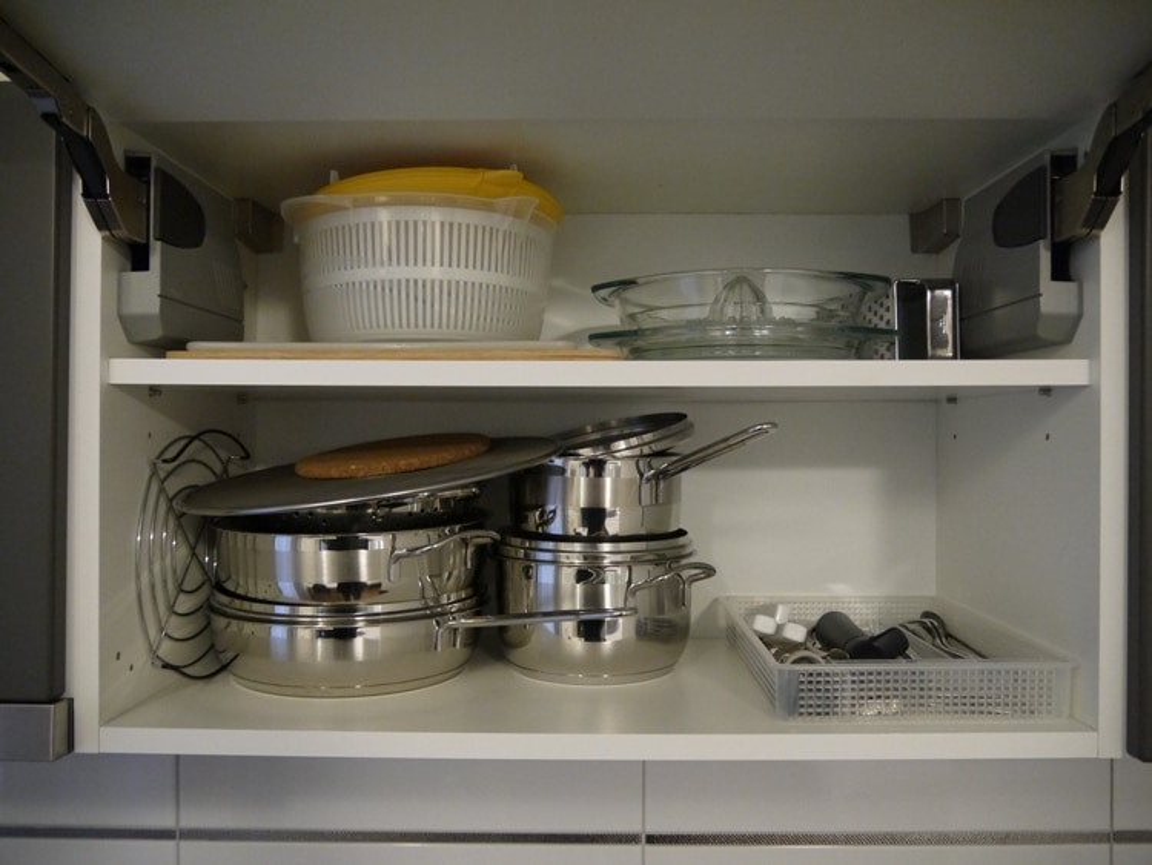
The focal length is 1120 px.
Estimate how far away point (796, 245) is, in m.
1.262
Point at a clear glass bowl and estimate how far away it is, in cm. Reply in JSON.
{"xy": [745, 341], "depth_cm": 102.7}
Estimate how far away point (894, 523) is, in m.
1.268
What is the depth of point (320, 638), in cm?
102.5
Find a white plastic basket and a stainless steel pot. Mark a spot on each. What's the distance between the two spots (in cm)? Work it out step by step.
White plastic basket: at (903, 682), depth ≈ 100.1 cm
Stainless steel pot: at (349, 561), depth ≈ 101.3 cm
Gap across the image ≈ 50.8 cm
Depth gap = 101.3 − 100.1 = 1.2 cm
Straight-line distance = √(gap across the image² + depth gap²) = √(50.8² + 1.2²) = 50.8 cm
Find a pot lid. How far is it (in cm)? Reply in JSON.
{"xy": [357, 490], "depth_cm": 97.4}
